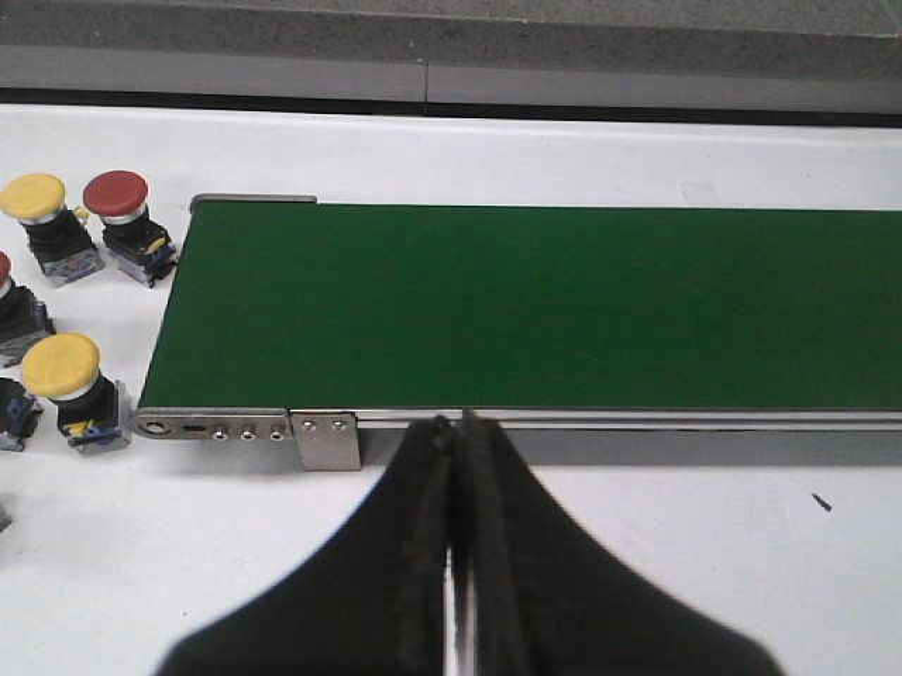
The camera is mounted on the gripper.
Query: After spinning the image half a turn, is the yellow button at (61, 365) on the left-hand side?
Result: No
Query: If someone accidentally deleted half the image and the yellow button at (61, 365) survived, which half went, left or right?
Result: Right
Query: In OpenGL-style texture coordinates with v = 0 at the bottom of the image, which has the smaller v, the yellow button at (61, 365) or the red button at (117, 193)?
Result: The yellow button
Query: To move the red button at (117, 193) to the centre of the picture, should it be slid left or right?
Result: Right
